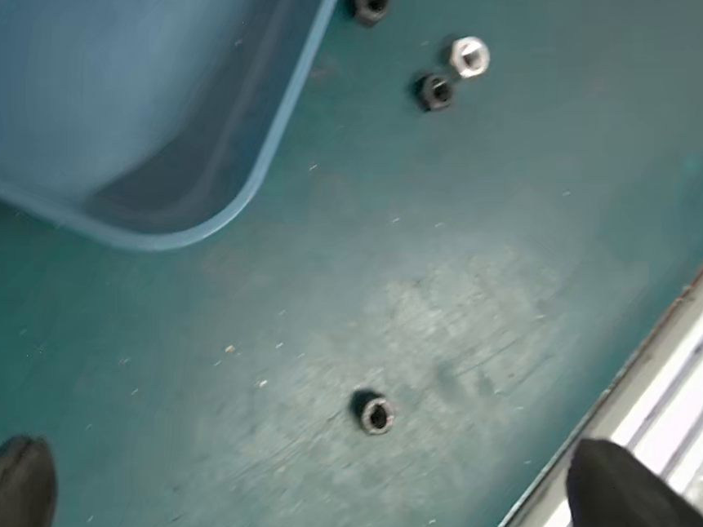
Question: Determine the additional camera distance of the point at (593, 100) over the point at (116, 7).
Answer: 12.4 cm.

Question: How far is the point at (522, 27) from me, looking through this camera?
Answer: Somewhere near 36.0 cm.

Question: Does the point at (247, 247) or the point at (567, 436) sit farther from the camera?
Answer: Probably the point at (567, 436).

Question: Give the depth of the point at (197, 148) relative to the camera.
Answer: It's roughly 27.5 cm from the lens.

Question: Distance, the point at (567, 436) to the point at (522, 27)?
Answer: The distance is about 24.5 cm.

Question: Next, the distance between the point at (186, 385) and the point at (116, 7).
Answer: Close to 18.2 cm.

Question: Find out if the point at (186, 385) is farther than 16 cm from the camera
(Y/N)
Answer: Y

